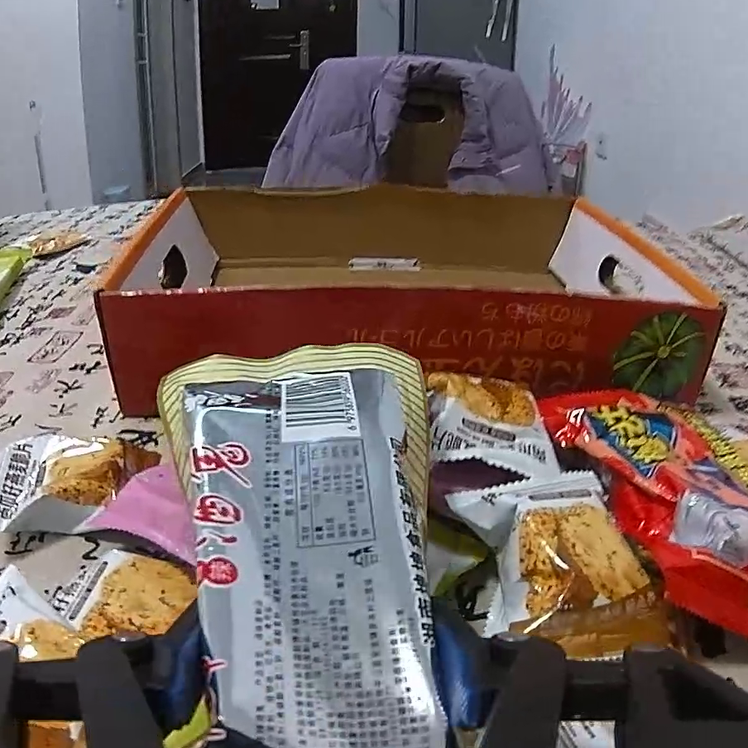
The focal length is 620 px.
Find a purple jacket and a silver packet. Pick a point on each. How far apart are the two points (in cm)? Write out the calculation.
Purple jacket: at (336, 140), depth: about 113.3 cm
Silver packet: at (318, 625), depth: about 12.5 cm
Gap in the image plane: about 67.5 cm
Depth gap = 113.3 - 12.5 = 100.8 cm
Distance = sqrt(gap in the image plane^2 + depth gap^2) = sqrt(67.5^2 + 100.8^2) = 121.3 cm
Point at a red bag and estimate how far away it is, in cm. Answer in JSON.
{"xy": [712, 539], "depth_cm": 18.9}
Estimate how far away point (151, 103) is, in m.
3.212
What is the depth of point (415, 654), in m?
0.120
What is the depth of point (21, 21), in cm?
199.7
